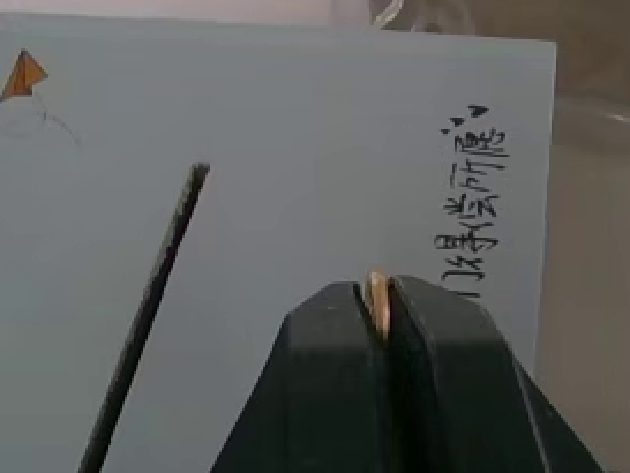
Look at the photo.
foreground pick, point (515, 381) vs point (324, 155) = Point (515, 381).
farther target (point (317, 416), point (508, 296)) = Point (508, 296).
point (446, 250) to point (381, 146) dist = 25 mm.
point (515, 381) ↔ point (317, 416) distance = 17 mm.
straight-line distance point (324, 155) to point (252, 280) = 28 mm.
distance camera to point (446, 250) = 135 mm.
